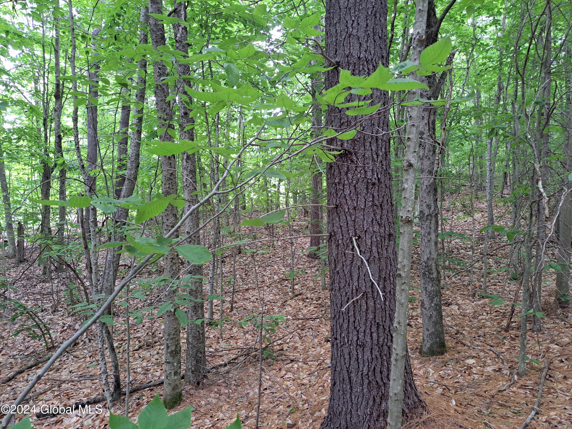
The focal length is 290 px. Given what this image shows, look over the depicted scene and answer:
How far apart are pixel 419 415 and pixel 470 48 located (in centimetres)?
973

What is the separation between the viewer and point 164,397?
355 centimetres

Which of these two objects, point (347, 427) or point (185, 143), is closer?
point (185, 143)

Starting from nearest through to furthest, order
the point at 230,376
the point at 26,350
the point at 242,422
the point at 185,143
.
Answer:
the point at 185,143 → the point at 242,422 → the point at 230,376 → the point at 26,350

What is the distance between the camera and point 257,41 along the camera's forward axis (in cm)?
211

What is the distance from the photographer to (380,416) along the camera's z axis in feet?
6.89

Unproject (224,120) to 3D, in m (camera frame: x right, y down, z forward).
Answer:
(-1.20, -1.82, 5.68)

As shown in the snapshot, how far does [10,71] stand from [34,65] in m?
1.51

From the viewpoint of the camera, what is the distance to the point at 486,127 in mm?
3148

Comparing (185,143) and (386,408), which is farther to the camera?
(386,408)

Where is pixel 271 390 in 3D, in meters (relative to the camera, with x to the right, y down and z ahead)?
(-0.19, 2.27, 3.78)

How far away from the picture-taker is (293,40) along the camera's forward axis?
5.20ft

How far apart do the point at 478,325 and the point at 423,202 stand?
103 inches

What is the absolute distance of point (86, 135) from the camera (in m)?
11.4

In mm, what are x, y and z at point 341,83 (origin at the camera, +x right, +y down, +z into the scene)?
(187, -441, 984)

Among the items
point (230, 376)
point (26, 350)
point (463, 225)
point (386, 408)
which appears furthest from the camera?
point (463, 225)

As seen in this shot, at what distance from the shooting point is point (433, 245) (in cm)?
402

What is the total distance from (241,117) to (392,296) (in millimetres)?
4278

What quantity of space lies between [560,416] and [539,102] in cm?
291

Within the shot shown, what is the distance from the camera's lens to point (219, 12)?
290cm

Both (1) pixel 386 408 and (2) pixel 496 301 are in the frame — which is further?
(2) pixel 496 301

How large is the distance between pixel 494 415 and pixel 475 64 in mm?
13444

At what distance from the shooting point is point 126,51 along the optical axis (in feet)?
5.95
